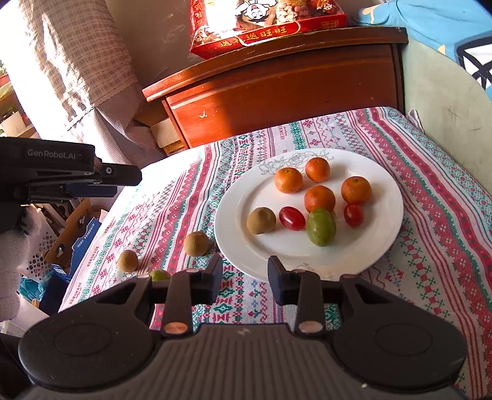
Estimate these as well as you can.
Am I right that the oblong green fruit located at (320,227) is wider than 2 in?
no
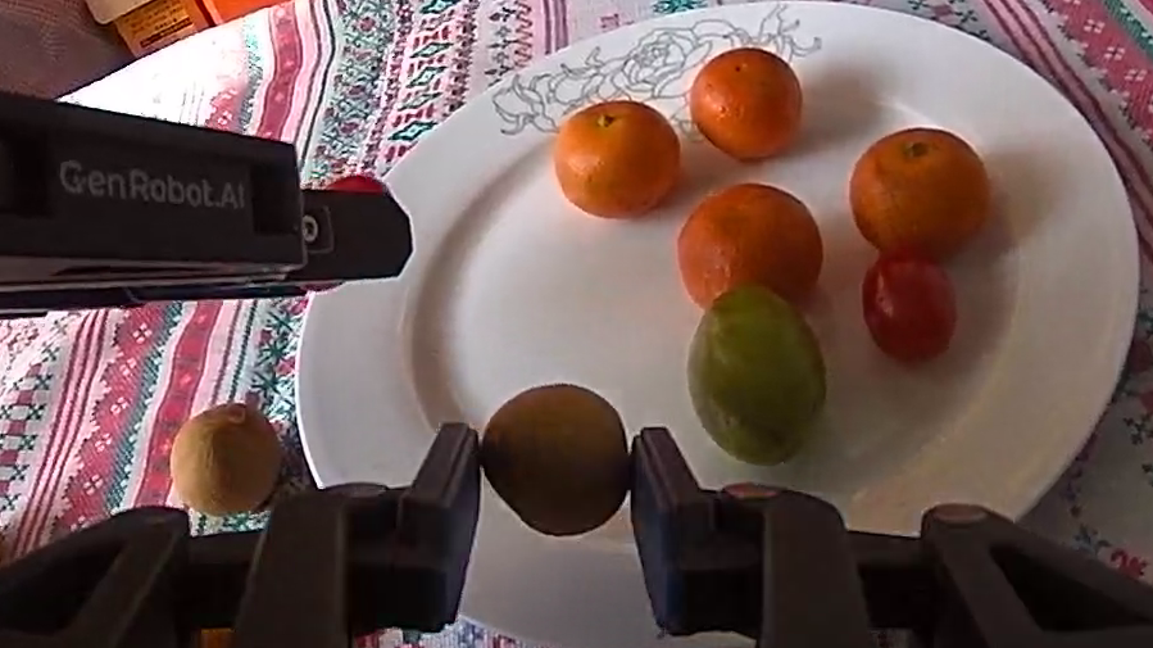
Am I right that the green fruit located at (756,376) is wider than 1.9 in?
no
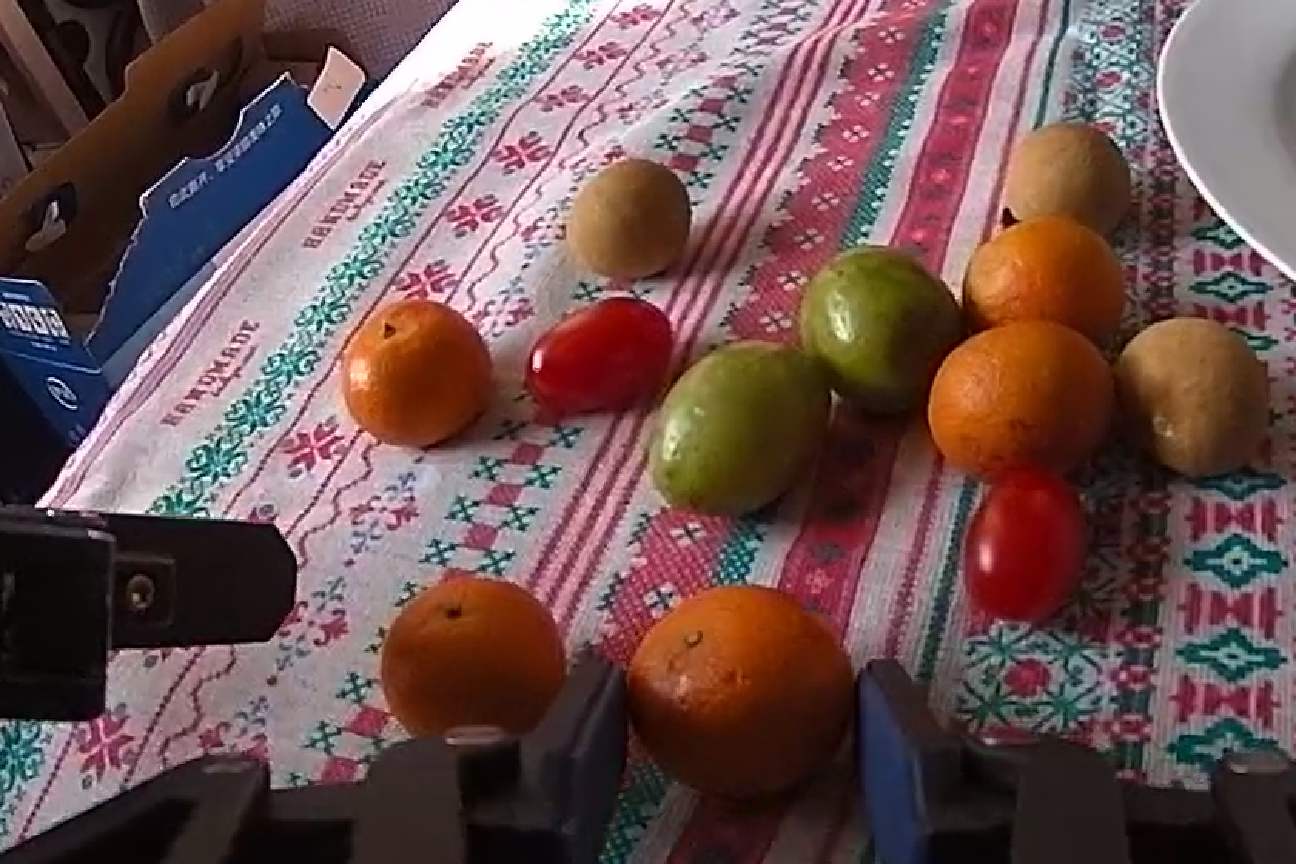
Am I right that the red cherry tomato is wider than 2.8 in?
no
